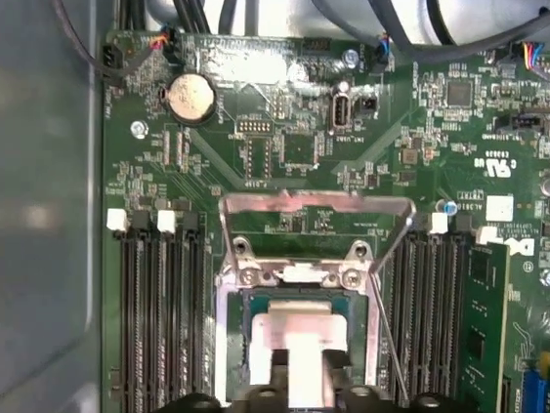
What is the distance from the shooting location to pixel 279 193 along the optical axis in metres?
0.179

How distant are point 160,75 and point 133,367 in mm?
134

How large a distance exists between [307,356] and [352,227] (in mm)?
61

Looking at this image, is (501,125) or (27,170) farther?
(501,125)

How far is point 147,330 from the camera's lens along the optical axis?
0.177 meters

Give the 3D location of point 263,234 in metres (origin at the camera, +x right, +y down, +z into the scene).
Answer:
(-0.005, 0.013, 0.179)

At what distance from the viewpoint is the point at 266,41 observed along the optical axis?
17.8 cm

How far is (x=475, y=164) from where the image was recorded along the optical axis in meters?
0.180

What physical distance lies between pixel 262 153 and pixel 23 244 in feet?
0.325

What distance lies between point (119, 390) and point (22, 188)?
0.105m

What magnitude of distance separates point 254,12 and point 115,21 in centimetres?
6.6

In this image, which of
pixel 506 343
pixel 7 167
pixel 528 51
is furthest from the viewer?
pixel 506 343

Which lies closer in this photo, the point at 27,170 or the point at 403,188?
the point at 27,170

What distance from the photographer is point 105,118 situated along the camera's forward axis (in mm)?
177

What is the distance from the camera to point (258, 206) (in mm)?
179

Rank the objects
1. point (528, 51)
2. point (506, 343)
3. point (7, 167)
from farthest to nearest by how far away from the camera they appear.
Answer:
point (506, 343) → point (528, 51) → point (7, 167)

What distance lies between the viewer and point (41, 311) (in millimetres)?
137

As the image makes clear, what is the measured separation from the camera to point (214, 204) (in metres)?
0.179

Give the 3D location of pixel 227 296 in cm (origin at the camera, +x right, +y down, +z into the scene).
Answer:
(-2.2, 4.1, 17.7)

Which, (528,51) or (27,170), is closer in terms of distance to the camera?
(27,170)

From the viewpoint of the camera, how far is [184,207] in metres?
0.178

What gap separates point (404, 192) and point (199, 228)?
96 millimetres

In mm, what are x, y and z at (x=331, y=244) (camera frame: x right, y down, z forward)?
(26, 18, 180)
